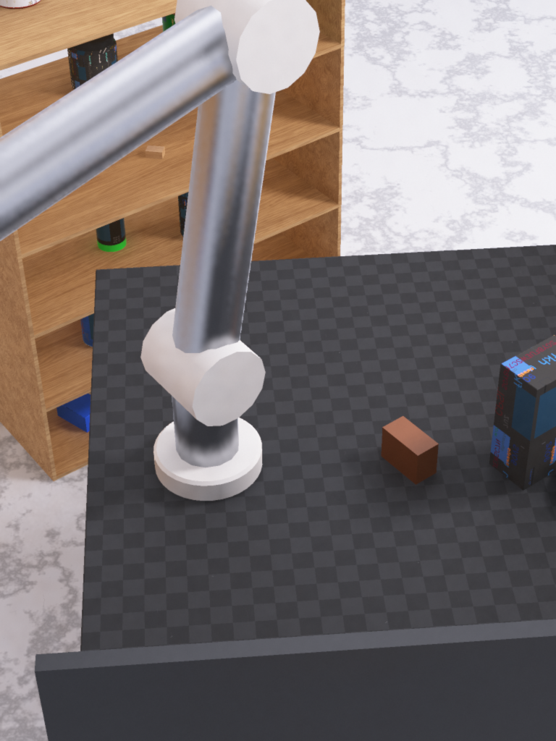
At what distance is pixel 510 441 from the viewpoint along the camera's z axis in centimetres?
180.6

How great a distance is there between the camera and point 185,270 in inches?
65.38

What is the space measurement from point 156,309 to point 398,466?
49.3 centimetres

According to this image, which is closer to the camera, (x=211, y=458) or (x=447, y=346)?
(x=211, y=458)

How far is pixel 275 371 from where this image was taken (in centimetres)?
201.8

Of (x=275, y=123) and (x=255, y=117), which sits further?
(x=275, y=123)

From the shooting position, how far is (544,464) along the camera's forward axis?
1.823m

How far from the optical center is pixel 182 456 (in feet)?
5.984

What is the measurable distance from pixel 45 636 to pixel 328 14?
123.3 centimetres

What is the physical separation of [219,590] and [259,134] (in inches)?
21.59

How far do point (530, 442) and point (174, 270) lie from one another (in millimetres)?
695

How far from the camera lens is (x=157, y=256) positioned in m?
2.704

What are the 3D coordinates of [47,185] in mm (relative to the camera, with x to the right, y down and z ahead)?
(-226, -181, 1384)

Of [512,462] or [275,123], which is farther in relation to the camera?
[275,123]

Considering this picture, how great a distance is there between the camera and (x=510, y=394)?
1763 millimetres

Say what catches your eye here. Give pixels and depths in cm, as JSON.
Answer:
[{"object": "box", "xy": [526, 416], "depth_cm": 175.5}]

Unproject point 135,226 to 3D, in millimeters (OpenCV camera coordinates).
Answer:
(-282, -285, 2785)

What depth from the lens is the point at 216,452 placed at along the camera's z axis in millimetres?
1804
